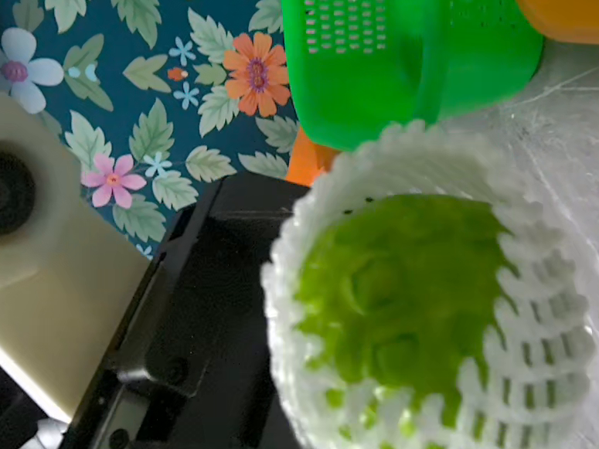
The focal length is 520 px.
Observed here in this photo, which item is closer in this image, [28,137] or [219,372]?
[28,137]

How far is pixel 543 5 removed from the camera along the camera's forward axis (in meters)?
0.201

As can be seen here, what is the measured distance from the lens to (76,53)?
70.0 centimetres

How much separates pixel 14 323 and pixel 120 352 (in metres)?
0.031

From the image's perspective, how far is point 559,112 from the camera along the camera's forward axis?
0.908ft

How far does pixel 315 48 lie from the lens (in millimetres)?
456

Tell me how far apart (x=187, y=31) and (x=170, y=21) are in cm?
2.2

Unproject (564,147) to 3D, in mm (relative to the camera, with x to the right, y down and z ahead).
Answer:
(155, -42, 276)

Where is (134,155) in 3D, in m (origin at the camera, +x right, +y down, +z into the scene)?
(-0.199, -0.083, 0.739)

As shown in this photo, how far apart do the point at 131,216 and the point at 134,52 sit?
19.5 centimetres

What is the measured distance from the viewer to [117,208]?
0.747m

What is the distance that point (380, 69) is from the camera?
18.13 inches

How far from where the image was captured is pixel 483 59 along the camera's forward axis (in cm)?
25.3

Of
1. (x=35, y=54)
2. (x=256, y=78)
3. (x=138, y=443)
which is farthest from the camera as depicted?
(x=256, y=78)

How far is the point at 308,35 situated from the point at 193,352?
344 mm

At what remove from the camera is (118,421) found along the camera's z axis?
16.4cm

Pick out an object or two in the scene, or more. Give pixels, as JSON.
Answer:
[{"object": "custard apple", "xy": [394, 297]}]

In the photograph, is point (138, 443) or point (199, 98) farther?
point (199, 98)
